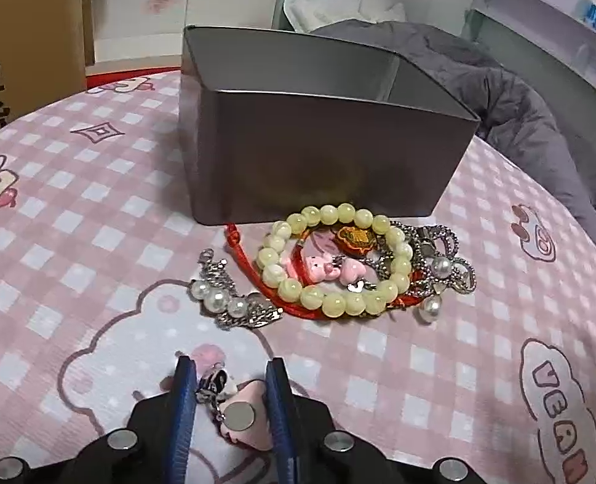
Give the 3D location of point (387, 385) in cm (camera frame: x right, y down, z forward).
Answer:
(3.6, 5.4, 13.7)

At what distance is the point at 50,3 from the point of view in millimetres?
529

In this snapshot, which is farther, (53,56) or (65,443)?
(53,56)

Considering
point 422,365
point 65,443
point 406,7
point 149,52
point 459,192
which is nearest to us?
point 65,443

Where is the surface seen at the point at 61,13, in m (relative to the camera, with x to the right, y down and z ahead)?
(-0.447, -0.483, 0.557)

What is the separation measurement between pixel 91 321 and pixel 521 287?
22.7 cm

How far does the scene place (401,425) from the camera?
12.7 centimetres

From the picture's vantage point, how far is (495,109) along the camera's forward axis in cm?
98.3

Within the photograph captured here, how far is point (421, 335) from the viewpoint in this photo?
0.16m

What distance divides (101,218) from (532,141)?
972 millimetres

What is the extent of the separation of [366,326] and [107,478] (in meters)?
0.12

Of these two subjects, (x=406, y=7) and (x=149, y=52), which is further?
(x=406, y=7)

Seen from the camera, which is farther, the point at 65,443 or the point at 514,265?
the point at 514,265

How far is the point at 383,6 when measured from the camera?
1.55 meters

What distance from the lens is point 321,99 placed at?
14.1cm

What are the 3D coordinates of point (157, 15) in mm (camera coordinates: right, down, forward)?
(-503, -908, 1225)

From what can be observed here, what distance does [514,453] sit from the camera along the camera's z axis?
127mm

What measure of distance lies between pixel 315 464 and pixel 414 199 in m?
0.16

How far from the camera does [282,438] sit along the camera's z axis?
0.08 metres

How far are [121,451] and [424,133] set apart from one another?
0.565 feet

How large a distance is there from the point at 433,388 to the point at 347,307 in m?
0.05

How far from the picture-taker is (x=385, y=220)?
18.2 cm

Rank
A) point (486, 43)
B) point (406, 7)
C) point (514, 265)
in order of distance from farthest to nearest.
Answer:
point (486, 43), point (406, 7), point (514, 265)
